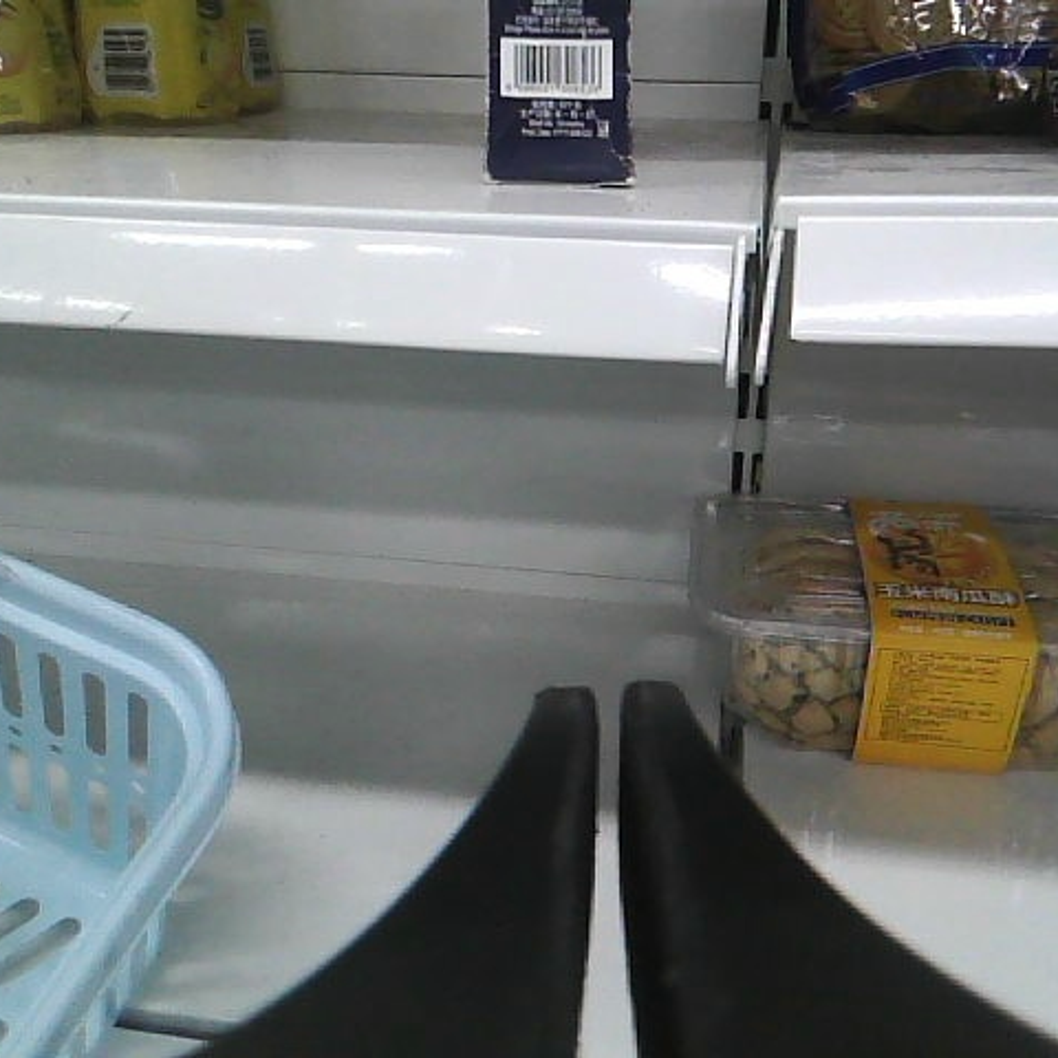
A gripper closing on the yellow label at (951,666) needs an opening of about 2.8 in.
The depth at the basket at (76,838) is 18.7 in.
